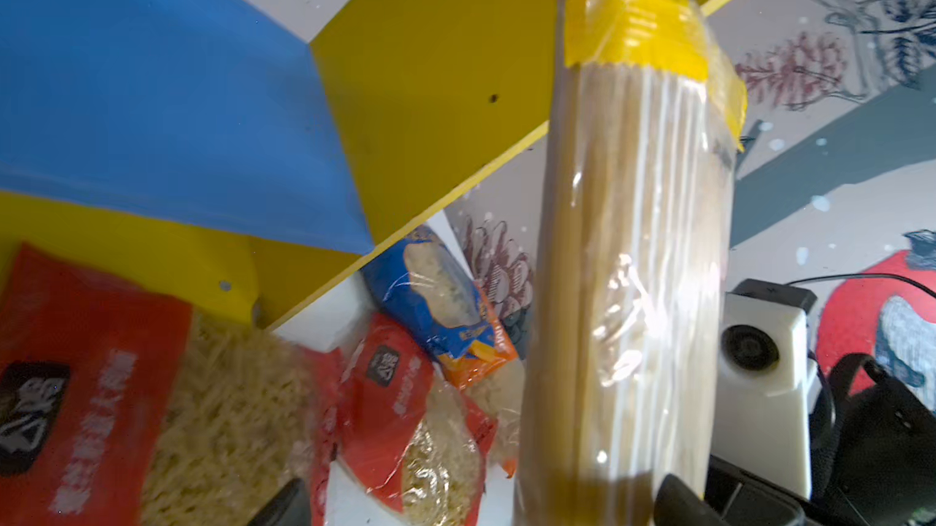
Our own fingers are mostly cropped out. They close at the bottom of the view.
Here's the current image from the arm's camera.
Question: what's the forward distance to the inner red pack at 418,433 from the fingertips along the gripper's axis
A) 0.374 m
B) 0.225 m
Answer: B

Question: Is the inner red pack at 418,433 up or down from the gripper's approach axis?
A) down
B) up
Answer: A

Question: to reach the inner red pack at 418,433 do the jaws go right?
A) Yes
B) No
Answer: B

